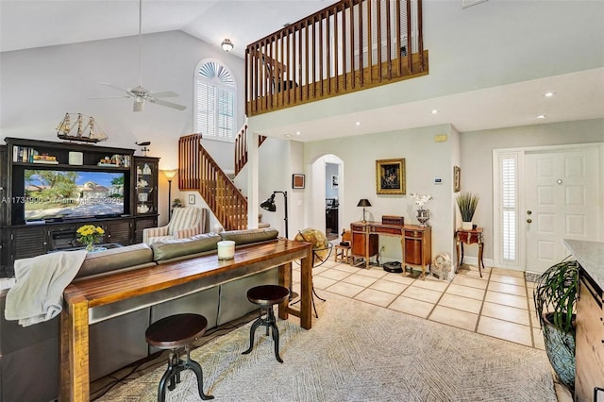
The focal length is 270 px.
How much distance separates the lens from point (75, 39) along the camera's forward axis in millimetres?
5133

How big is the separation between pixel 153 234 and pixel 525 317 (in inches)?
238

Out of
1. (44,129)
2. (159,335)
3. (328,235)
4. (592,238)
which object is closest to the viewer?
(159,335)

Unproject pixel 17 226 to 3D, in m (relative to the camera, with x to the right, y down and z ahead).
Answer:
(-4.57, 0.42, 4.35)

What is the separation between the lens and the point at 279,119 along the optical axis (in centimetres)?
439

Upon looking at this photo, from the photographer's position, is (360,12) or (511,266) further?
(511,266)

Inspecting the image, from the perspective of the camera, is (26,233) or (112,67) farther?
(112,67)

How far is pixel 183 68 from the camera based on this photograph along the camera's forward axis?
698cm

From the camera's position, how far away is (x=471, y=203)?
4820mm

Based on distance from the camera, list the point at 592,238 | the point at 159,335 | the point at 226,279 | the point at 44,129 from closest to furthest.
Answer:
the point at 159,335 → the point at 226,279 → the point at 592,238 → the point at 44,129

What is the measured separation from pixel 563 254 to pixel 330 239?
467cm

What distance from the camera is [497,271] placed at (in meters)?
4.70

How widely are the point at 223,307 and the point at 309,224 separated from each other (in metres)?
3.74

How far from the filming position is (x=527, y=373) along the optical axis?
83.7 inches

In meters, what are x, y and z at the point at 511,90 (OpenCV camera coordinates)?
(2.17, -1.15, 2.80)

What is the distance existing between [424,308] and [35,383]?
3.56 metres

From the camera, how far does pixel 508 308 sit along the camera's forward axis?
329 centimetres

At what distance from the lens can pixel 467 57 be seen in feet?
9.24

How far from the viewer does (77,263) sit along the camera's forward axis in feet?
5.41

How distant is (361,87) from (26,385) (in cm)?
401

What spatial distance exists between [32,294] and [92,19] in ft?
17.3

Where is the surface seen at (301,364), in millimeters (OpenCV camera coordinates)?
(-4, 1344, 2223)

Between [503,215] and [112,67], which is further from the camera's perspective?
[112,67]
